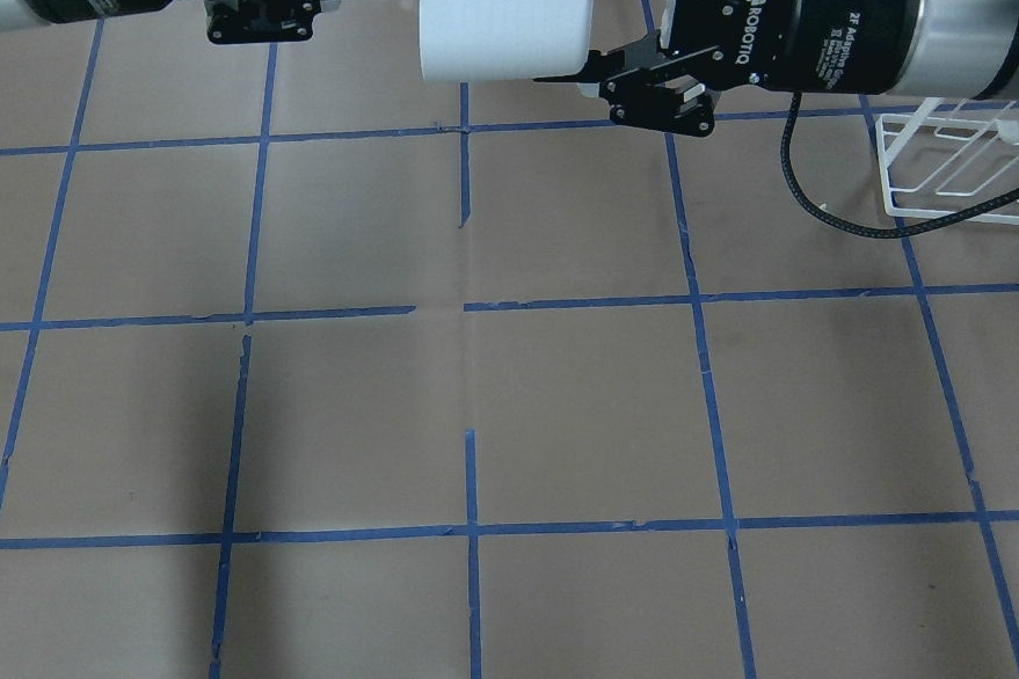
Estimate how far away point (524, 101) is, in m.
0.991
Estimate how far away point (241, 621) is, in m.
0.765
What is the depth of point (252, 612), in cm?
76.7
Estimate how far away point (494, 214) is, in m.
0.933
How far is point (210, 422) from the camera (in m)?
0.849
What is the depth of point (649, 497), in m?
0.792
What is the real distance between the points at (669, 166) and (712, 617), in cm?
49.5
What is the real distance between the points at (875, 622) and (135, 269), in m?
0.844
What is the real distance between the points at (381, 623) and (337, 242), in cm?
41.5
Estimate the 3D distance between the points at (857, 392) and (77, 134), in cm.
95.0
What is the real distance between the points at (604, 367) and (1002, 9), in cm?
52.2
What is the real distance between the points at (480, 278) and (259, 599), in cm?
40.1
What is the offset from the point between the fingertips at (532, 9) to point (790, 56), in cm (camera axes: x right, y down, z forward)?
12.0, 3.8, -4.0
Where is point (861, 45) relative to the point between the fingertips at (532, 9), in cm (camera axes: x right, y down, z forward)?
15.0, 3.5, -4.8
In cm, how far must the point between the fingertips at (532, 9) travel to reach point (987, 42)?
21.4
